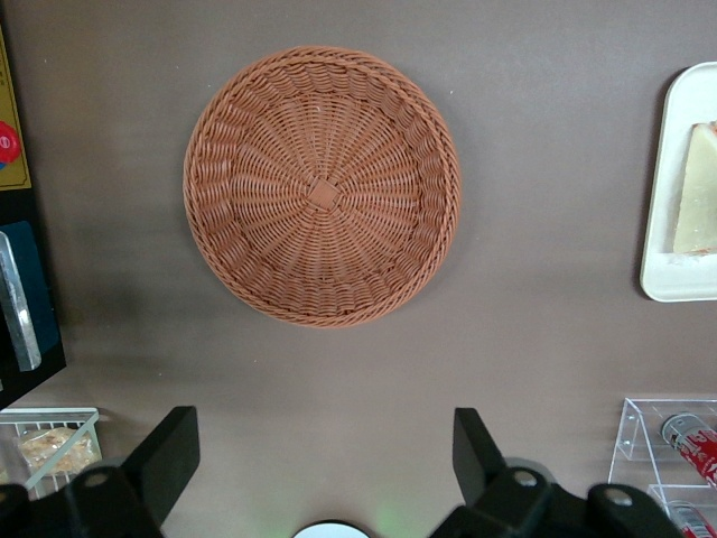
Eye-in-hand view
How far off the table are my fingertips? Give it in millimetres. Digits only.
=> 372
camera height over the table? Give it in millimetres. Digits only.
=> 511
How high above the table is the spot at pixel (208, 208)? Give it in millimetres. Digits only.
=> 38
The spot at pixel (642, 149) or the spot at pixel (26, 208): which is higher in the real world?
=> spot at pixel (26, 208)
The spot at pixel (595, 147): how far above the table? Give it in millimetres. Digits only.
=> 0
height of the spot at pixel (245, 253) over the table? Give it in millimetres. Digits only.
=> 23
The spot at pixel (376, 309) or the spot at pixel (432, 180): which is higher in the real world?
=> spot at pixel (376, 309)
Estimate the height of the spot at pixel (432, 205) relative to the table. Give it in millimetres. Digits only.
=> 36
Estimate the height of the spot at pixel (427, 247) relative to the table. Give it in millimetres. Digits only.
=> 47
